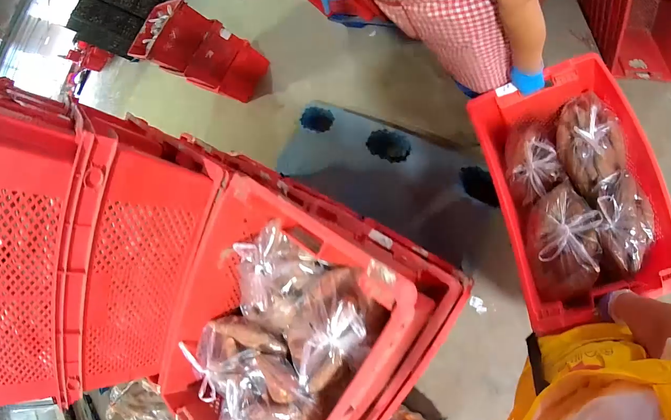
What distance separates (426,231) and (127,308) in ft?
3.67

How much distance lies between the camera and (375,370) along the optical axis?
43.8cm

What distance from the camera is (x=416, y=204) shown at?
1350 mm

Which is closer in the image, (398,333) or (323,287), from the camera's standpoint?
(398,333)

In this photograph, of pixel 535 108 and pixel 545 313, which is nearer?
pixel 545 313

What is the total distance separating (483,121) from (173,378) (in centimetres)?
109.6

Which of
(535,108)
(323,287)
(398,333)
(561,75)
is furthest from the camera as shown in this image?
(535,108)

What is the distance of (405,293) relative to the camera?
0.39m

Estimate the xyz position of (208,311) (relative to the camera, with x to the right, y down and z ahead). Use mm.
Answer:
(-313, 238, 720)

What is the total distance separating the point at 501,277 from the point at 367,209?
2.196 feet

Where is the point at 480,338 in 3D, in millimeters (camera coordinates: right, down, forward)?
(653, 572, 1286)

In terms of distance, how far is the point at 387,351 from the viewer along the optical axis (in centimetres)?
42.7

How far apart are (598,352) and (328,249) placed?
0.42 meters

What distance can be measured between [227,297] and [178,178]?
12.39 inches

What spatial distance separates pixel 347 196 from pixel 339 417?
112.9 centimetres

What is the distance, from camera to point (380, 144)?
1.56 m

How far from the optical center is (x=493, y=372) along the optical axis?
4.033 ft

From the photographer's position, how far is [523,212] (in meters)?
0.81

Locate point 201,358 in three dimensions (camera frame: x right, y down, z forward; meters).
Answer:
(-0.342, 0.354, 0.697)

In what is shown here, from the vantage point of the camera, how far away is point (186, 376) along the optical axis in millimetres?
731

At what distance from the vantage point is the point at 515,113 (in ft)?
2.63

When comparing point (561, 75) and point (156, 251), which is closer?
point (156, 251)

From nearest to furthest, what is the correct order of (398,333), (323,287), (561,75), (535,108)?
(398,333), (323,287), (561,75), (535,108)
